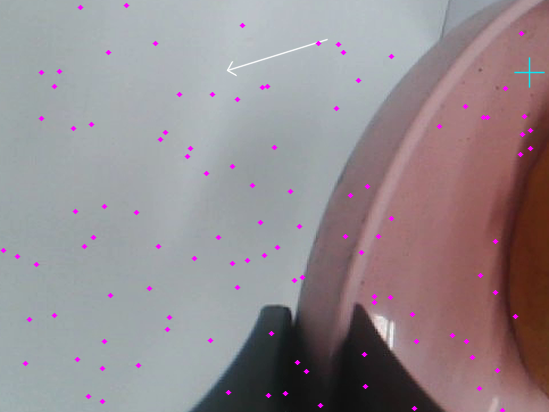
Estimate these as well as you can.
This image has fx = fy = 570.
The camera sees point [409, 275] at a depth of 0.145 m.
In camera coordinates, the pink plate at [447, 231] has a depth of 0.151 m.
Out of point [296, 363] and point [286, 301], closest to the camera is point [296, 363].
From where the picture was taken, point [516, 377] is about 0.166 m away.
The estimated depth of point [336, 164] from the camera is 0.385 m.
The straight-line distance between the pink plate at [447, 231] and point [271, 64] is 0.232 m.
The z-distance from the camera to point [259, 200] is 0.347 m.
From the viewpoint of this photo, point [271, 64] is 0.357 m away.
